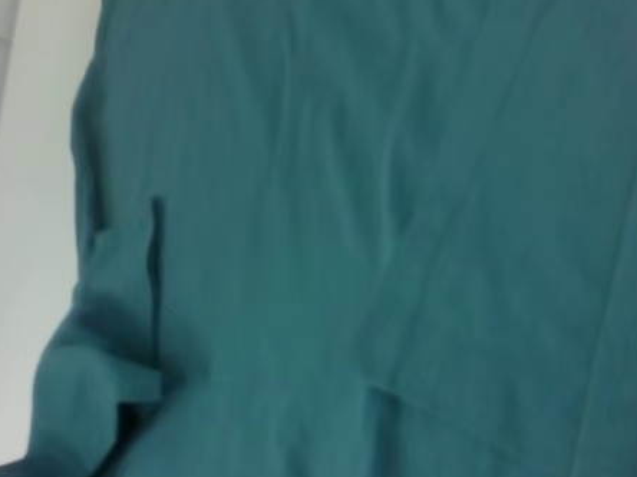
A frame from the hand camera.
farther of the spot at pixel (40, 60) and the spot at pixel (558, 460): the spot at pixel (40, 60)
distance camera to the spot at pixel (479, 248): 28.1 cm
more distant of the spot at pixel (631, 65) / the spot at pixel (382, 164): the spot at pixel (382, 164)
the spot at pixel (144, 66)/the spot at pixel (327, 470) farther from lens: the spot at pixel (144, 66)
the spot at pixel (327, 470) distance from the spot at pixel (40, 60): 65.8 cm
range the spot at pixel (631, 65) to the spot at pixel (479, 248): 6.9 cm
